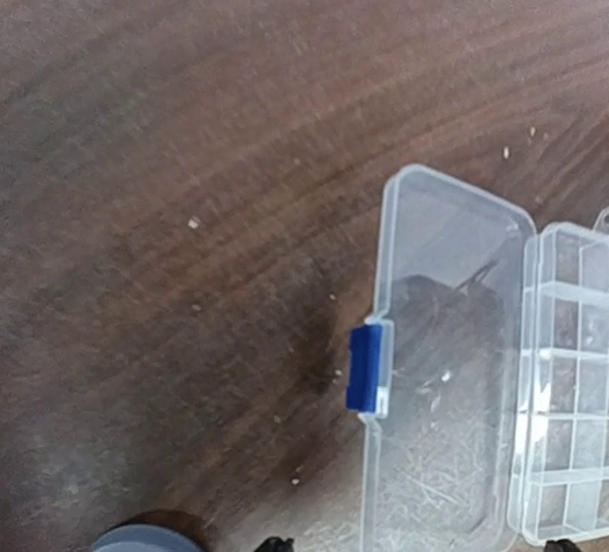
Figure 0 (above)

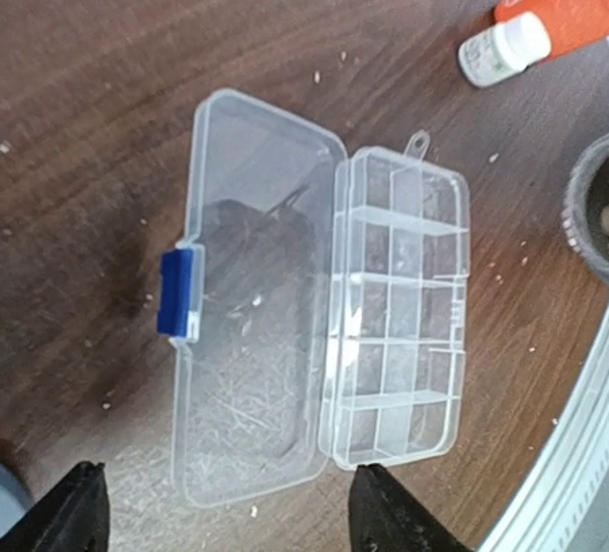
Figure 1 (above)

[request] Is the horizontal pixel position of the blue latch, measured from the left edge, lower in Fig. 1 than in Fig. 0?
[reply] yes
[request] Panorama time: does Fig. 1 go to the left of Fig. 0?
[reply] no
